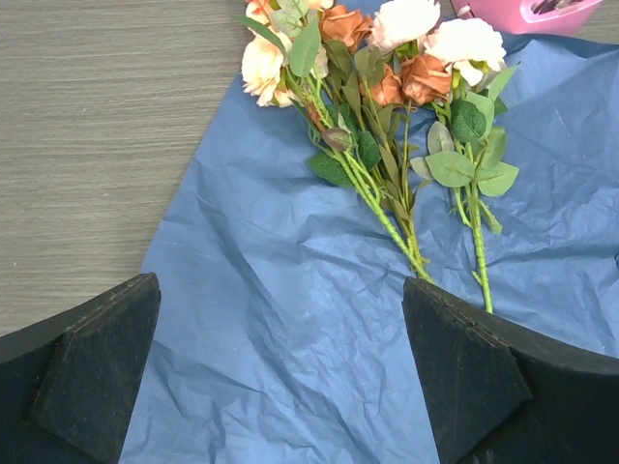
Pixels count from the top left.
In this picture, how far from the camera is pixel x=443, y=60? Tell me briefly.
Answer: About 363 mm from the camera.
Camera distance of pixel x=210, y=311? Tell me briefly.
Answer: 338 mm.
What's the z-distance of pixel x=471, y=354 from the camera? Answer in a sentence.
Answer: The depth is 98 mm.
